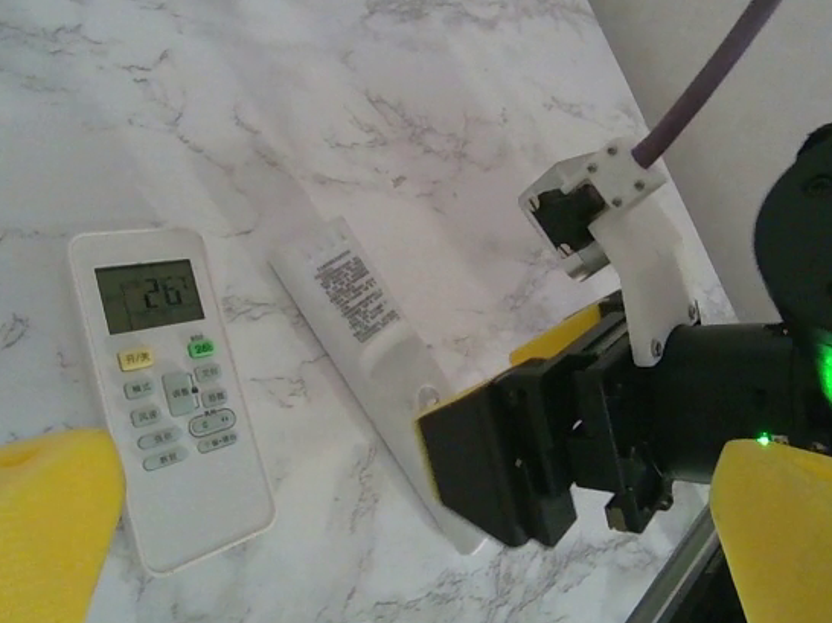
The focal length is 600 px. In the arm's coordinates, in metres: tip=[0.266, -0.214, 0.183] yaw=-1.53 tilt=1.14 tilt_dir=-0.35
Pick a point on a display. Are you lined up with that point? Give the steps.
Display: at (148, 294)
Where the gripper would land if lowered vertically: (128, 527)
Error right in the picture: about -0.013 m (measured in the arm's xy plane; from this camera angle, the point appears right of the landing spot)
Error up in the picture: about 0.085 m
Picture right, in the arm's axes = (cos(yaw), sin(yaw)) = (cos(-1.53), sin(-1.53)) = (0.041, -0.999)
Picture up, in the arm's axes = (-sin(yaw), cos(yaw)) = (0.999, 0.041)
Move = error right * picture right + error up * picture up = -0.013 * (0.041, -0.999) + 0.085 * (0.999, 0.041) = (0.084, 0.016) m
Goal = tip + move = (0.266, -0.214) + (0.084, 0.016) = (0.350, -0.198) m
Length of the move = sqrt(0.084^2 + 0.016^2) = 0.086 m
Lined up (within 0.02 m)? 0.086 >= 0.02, so no
